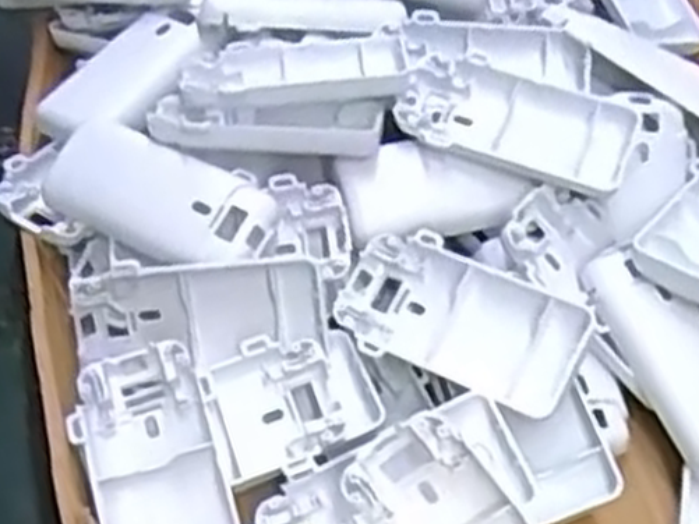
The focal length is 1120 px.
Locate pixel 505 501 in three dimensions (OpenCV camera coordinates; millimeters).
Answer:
(51, 78, 369)

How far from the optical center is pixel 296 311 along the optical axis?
0.419 metres

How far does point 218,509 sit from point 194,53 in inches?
8.21

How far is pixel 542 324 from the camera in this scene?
41.2cm

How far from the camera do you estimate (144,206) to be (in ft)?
1.454

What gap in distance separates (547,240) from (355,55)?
12.1 centimetres

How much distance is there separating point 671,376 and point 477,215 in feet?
0.319

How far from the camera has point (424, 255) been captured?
433mm

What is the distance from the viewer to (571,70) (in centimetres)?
49.5

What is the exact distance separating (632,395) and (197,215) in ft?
0.602

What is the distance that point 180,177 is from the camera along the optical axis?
0.445 metres

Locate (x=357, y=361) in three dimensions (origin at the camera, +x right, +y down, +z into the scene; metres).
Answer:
(0.003, 0.038, 0.426)

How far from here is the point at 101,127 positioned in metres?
0.458

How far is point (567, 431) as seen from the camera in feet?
1.308

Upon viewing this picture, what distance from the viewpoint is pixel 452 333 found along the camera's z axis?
424mm

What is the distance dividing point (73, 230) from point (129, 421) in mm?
85

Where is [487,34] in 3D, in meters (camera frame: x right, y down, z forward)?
(0.061, -0.101, 0.490)
